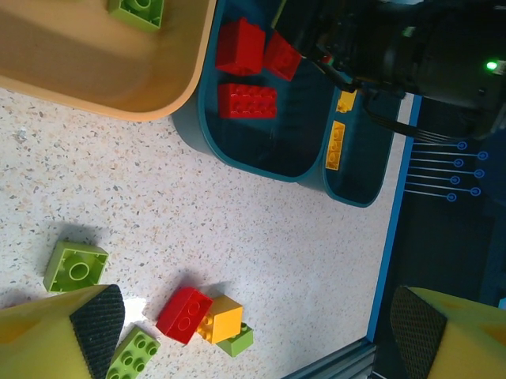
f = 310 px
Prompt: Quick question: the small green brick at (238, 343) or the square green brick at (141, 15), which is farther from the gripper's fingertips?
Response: The small green brick.

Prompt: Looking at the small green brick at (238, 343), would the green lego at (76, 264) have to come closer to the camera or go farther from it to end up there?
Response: Farther.

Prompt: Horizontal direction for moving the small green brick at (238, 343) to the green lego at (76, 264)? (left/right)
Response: Left.

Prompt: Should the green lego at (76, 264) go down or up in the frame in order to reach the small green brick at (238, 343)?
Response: Down.

